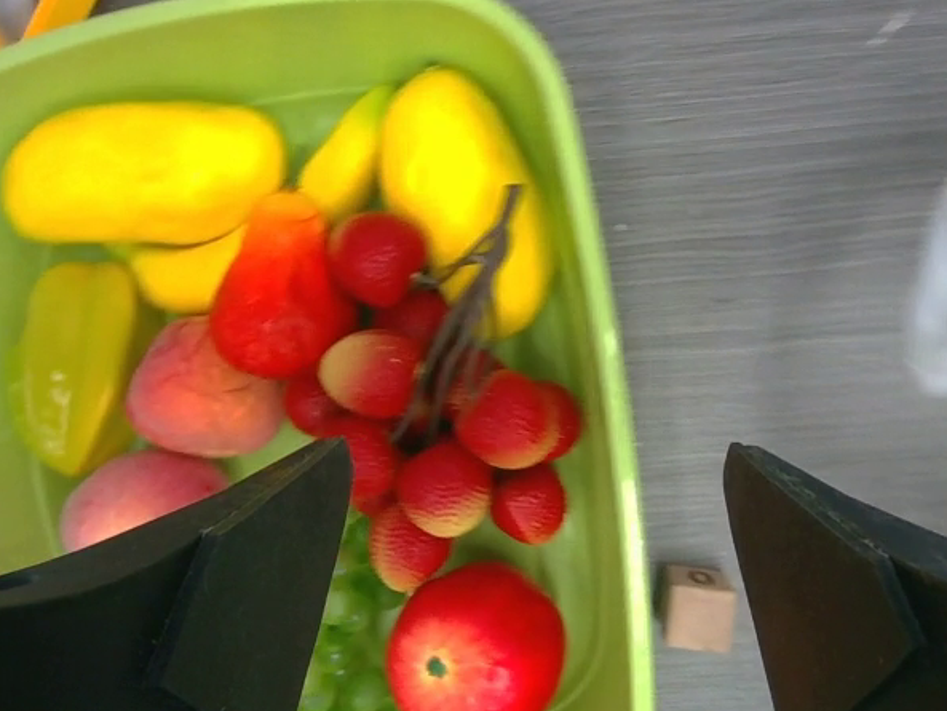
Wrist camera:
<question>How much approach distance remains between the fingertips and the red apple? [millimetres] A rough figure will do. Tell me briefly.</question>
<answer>Around 6 millimetres forward.</answer>
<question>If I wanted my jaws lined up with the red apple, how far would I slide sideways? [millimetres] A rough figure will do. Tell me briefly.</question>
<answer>About 26 millimetres to the left, I think.</answer>
